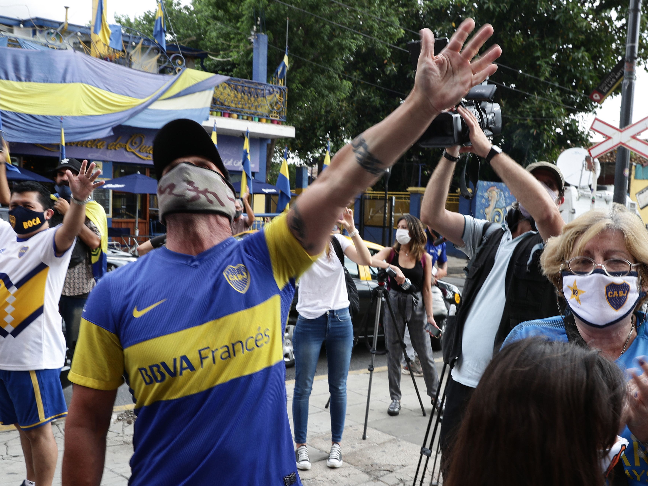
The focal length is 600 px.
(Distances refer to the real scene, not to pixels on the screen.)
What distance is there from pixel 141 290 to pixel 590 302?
1512mm

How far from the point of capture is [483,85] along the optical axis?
9.57 feet

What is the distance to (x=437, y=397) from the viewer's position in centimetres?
395

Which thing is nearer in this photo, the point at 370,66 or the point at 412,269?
the point at 412,269

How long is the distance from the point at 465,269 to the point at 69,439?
2547mm

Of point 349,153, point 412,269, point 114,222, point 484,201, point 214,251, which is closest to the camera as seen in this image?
point 349,153

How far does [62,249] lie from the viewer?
11.8 ft

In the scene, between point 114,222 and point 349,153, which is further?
point 114,222

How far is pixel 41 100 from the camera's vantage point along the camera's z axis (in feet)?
48.1

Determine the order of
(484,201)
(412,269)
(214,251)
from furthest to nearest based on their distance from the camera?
1. (484,201)
2. (412,269)
3. (214,251)

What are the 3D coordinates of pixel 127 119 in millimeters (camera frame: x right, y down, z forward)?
(-5265, -3303, 16170)

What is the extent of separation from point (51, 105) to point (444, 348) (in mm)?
14112

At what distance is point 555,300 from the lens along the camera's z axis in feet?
9.99

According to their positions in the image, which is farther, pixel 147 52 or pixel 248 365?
pixel 147 52

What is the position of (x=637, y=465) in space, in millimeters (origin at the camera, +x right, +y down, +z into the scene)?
(898, 636, 1736)

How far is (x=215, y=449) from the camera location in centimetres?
171

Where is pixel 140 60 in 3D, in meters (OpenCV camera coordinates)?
(-5.91, -5.87, 19.35)

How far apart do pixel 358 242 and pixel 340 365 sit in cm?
111

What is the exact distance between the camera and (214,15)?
22178 mm

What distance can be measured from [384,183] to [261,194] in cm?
878

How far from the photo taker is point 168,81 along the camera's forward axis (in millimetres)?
17409

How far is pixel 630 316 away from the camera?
213 cm

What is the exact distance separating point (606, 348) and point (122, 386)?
6006mm
